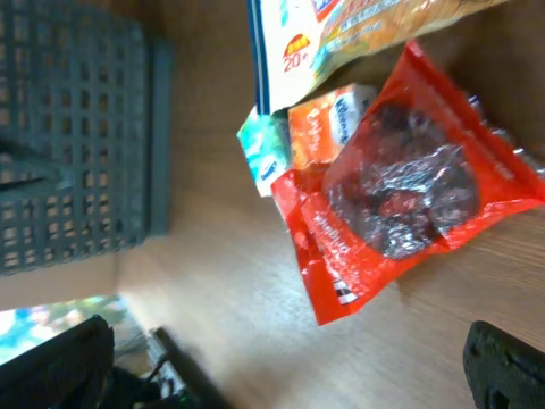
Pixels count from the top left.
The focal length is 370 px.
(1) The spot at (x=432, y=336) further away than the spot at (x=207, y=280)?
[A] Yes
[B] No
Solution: B
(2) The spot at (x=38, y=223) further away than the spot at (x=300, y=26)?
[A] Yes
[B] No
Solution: A
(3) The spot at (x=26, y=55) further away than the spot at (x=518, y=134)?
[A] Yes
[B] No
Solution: A
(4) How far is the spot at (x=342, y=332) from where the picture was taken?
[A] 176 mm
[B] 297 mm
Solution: B
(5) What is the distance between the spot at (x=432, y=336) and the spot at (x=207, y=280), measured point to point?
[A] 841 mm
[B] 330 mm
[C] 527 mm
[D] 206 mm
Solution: B
